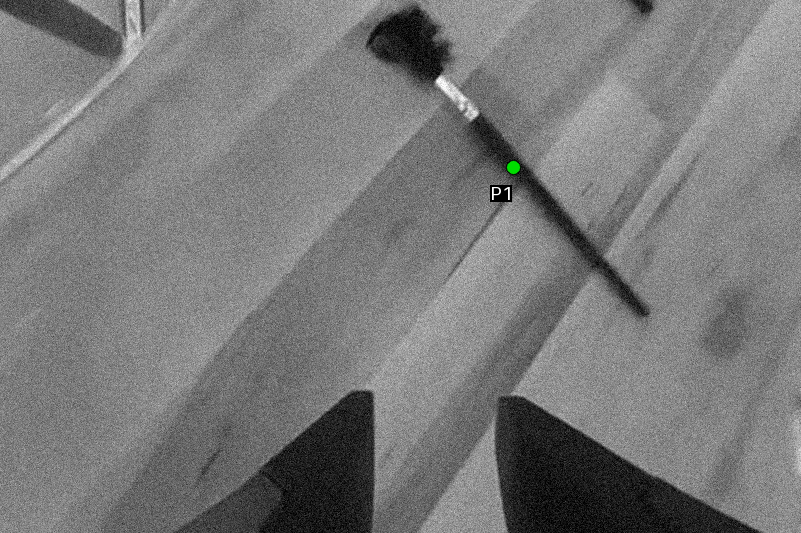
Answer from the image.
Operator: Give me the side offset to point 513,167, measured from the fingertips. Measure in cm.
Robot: Right: 3.7cm.
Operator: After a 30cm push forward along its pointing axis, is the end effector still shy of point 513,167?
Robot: No.
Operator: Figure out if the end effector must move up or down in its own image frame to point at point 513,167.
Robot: Up.
